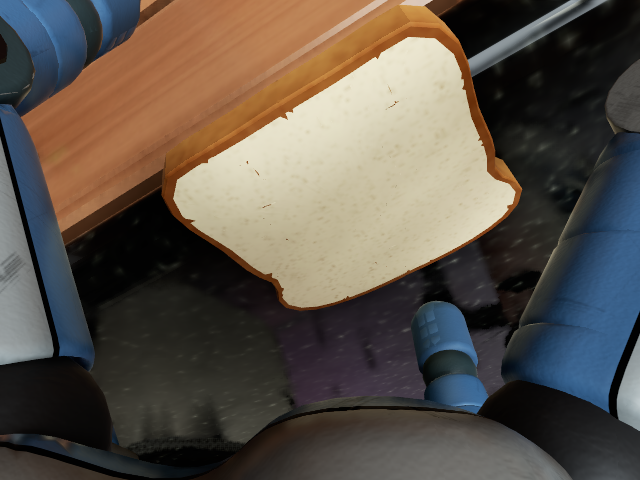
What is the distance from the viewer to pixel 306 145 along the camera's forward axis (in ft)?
0.468

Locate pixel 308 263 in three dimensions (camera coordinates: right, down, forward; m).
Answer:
(-0.005, 0.009, 0.190)

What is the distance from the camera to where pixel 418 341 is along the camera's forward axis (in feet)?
0.591

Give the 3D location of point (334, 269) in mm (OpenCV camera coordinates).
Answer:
(6, 12, 199)

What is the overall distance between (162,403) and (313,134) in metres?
0.231

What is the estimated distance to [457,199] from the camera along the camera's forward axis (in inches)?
7.11

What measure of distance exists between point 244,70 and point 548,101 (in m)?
0.135

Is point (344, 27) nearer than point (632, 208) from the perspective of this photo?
No

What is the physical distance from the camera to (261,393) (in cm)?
33.0

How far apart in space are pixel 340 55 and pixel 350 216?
0.197 feet

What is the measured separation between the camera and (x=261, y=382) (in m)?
0.314

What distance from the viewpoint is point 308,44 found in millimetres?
216

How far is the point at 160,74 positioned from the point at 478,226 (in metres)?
0.189

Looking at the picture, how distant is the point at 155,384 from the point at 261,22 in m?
0.207

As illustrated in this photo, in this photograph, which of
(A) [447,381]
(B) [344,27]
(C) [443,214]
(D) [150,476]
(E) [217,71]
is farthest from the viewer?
(E) [217,71]

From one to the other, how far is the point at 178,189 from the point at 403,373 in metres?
0.278

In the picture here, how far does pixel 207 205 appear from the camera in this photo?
152 millimetres

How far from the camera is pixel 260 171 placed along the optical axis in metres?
0.146

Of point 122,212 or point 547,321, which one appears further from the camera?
point 122,212

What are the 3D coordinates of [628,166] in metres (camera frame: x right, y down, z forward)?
(0.040, -0.009, 0.062)

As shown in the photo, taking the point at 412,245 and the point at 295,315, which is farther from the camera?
the point at 295,315

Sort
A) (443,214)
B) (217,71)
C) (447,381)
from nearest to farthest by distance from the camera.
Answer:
(447,381)
(443,214)
(217,71)

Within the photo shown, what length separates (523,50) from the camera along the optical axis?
5.97 inches
